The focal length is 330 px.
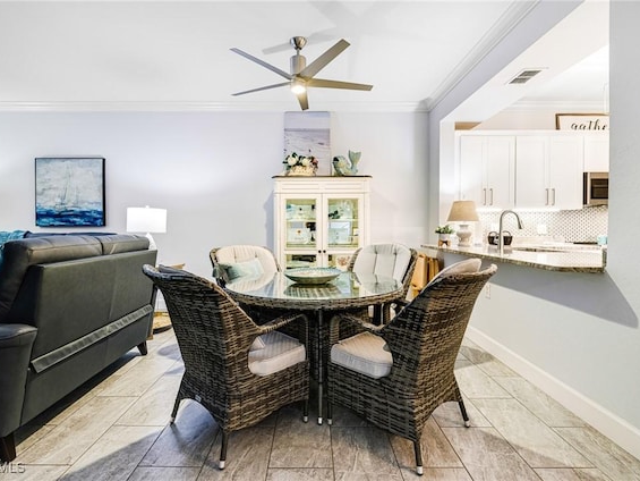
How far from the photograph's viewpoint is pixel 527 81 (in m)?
2.88

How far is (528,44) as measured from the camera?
92.1 inches

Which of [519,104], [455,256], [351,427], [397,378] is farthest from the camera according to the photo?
[519,104]

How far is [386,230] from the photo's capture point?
4.25 m

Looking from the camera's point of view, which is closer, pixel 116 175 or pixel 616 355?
pixel 616 355

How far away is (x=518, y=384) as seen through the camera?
7.54 feet

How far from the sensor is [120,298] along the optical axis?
7.37ft

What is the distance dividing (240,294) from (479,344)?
2349 mm

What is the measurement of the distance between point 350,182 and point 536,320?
2.16 metres

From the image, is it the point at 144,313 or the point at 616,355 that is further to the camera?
the point at 144,313

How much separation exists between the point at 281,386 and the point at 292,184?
2.45 meters

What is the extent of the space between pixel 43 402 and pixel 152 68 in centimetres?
292

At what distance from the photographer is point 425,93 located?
12.7ft

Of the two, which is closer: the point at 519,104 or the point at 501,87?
the point at 501,87

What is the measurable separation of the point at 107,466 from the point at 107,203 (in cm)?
349

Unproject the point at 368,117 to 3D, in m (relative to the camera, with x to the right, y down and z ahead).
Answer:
(0.61, -1.54, 4.21)

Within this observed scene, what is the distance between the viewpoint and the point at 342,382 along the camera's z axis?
5.58ft

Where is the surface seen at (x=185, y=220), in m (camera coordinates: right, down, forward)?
(-1.71, -0.25, 4.15)

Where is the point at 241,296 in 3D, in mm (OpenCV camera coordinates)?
(-414, 296, 1744)

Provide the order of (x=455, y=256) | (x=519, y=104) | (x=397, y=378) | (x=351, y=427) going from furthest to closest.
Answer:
(x=519, y=104) → (x=455, y=256) → (x=351, y=427) → (x=397, y=378)

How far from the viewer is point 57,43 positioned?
273cm

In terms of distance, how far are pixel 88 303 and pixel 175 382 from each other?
80 centimetres

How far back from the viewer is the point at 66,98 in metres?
3.84
